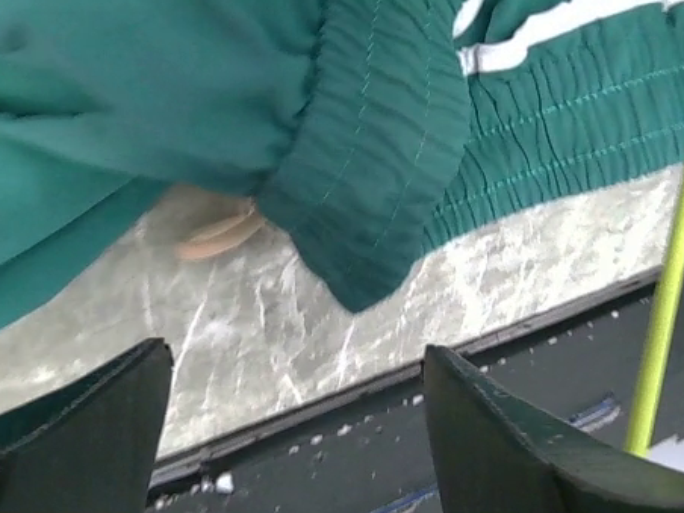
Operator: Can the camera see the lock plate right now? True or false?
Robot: false
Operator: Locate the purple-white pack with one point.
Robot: can't see any purple-white pack
